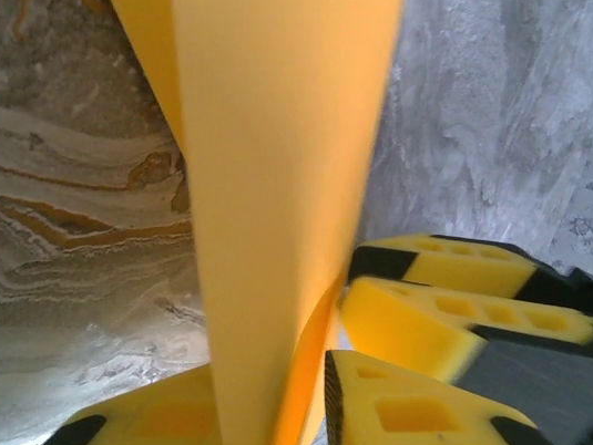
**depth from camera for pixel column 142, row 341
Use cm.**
Roughly 10.1 cm.

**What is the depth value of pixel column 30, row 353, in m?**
Around 0.081 m.

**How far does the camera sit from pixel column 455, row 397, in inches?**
2.7 in, roughly.

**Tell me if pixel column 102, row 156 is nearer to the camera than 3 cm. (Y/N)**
N

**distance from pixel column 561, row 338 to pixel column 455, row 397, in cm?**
Just about 5.2 cm.

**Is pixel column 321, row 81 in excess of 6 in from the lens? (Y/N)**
N

